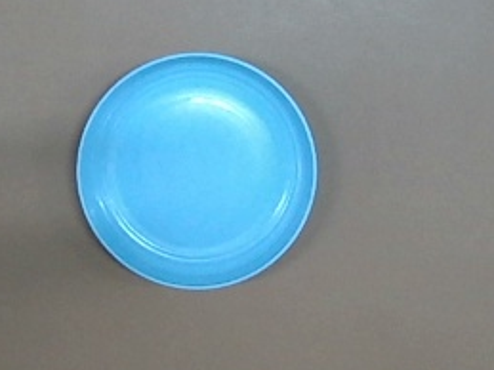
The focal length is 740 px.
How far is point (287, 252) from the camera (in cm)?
64.1
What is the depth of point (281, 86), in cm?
62.5
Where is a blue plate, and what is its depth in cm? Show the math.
Position in the image: (197, 168)
Edges: (77, 171), (315, 171)
Size in pixels = 315 - 77 = 238 px
Physical size: about 19.6 cm
Depth = focal length * physical size / size in pixels = 740 * 19.6 / 238 = 60.9 cm
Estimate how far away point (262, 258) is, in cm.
62.4
